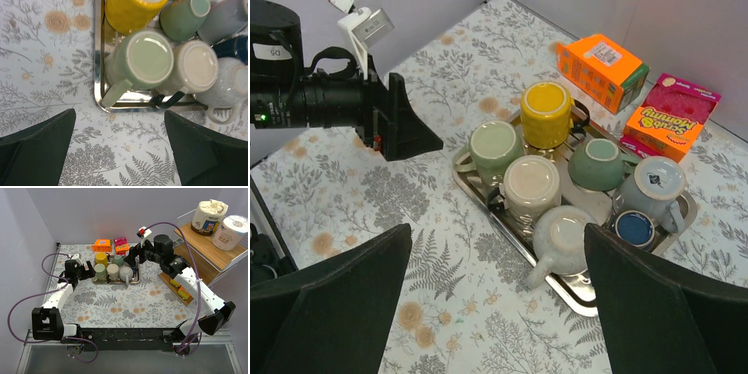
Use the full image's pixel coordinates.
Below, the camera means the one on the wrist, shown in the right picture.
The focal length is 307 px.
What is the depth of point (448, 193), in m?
0.550
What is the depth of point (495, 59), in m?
0.667
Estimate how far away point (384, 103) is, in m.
0.339
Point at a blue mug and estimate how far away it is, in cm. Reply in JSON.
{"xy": [637, 227], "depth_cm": 40.0}
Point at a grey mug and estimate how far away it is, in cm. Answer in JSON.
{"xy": [654, 183], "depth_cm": 41.3}
